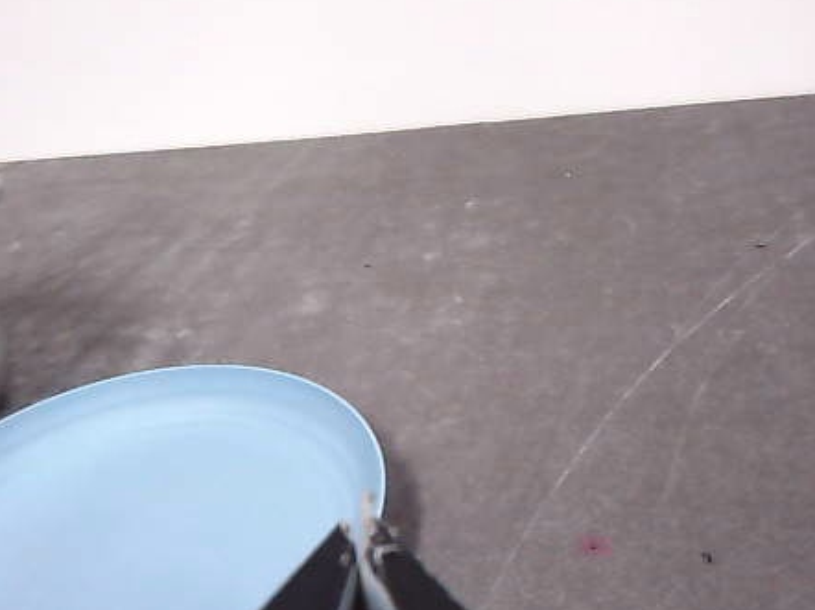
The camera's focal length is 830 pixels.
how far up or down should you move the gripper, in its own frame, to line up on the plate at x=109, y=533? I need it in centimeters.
It's 10.1 cm down in the gripper's frame.
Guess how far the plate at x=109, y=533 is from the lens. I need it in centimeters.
It's 32.6 cm away.
